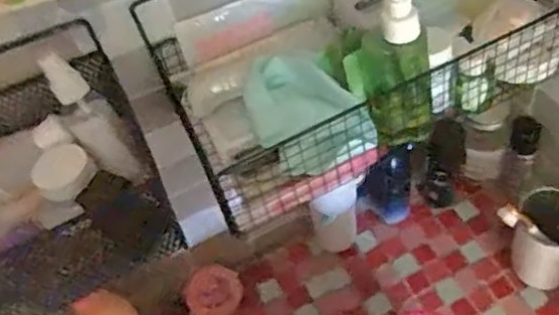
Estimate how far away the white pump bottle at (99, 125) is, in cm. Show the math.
Endpoints: (41, 57), (140, 182)
True span: about 12.2 cm
Span in the image = sqrt((140 - 41)^2 + (182 - 57)^2) = 159 px
Focal length: about 620 px
Distance = focal length * true span / span in the image = 620 * 12.2 / 159 = 47.6 cm
